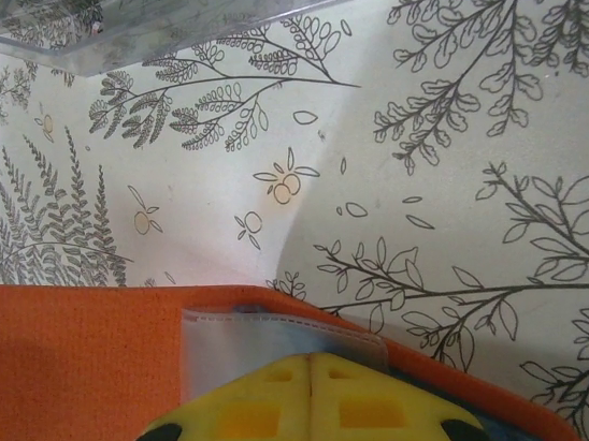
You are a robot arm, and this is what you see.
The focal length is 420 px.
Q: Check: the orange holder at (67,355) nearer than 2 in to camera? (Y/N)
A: N
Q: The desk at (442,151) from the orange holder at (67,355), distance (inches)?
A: Estimated: 3.7 in.
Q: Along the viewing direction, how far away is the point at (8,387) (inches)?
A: It's about 3.8 in away.
